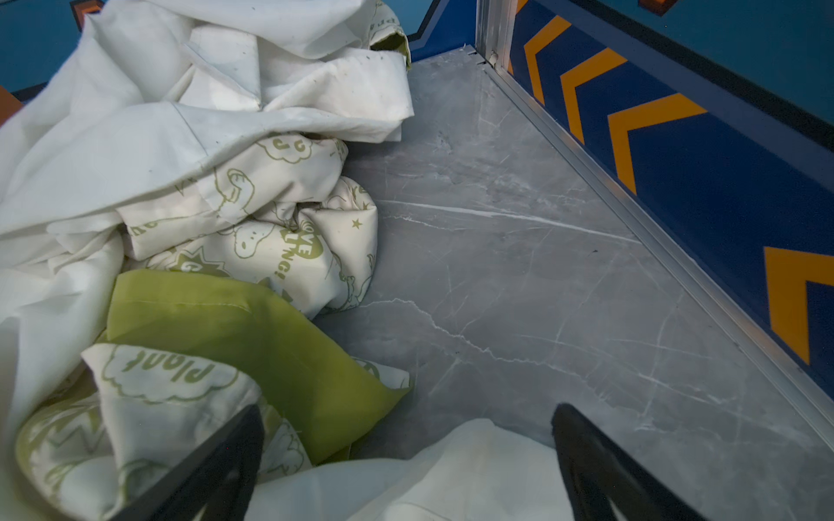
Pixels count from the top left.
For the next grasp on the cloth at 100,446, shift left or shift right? left
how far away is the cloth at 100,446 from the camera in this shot 3.8 inches
